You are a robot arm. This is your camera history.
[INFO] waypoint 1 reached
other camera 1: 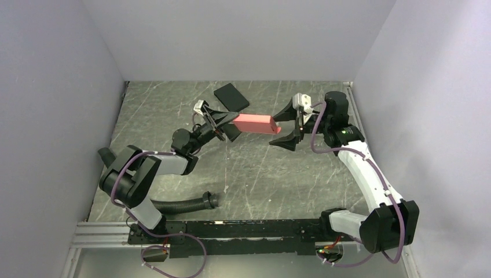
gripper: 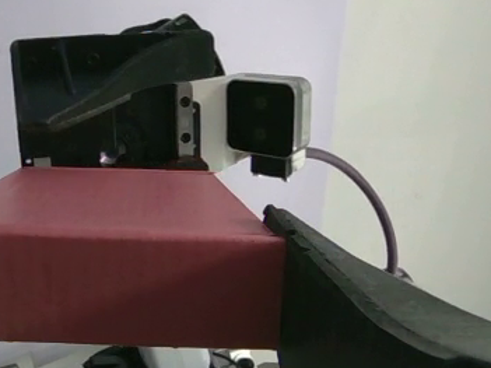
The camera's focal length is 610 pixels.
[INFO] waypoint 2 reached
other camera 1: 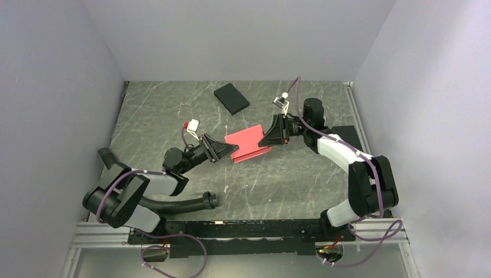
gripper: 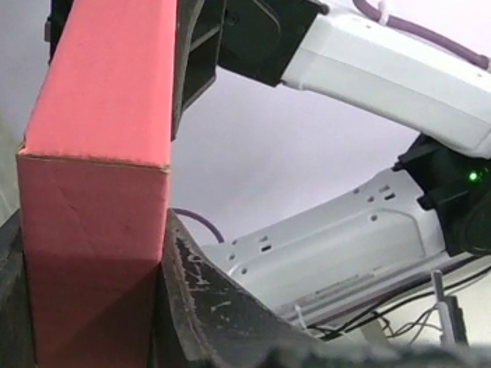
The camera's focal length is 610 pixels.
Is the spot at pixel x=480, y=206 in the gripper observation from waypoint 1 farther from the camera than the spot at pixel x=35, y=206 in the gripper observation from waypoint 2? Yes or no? Yes
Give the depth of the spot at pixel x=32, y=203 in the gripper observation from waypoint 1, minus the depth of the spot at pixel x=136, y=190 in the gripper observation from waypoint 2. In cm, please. 4.8
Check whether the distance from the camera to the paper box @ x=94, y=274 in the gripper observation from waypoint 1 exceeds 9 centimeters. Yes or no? Yes
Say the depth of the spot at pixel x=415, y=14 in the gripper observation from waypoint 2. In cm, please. 79.5
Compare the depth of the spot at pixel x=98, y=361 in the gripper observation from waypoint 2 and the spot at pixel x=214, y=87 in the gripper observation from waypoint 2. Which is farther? spot at pixel x=214, y=87 in the gripper observation from waypoint 2
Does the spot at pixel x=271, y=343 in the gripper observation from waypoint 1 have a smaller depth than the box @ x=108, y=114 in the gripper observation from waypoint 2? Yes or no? No
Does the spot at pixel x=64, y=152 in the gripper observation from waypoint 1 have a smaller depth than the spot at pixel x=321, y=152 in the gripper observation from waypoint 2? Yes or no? Yes
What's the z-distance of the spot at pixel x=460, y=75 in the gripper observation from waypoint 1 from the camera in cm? 121.5
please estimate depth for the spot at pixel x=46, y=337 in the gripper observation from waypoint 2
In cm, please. 12.2
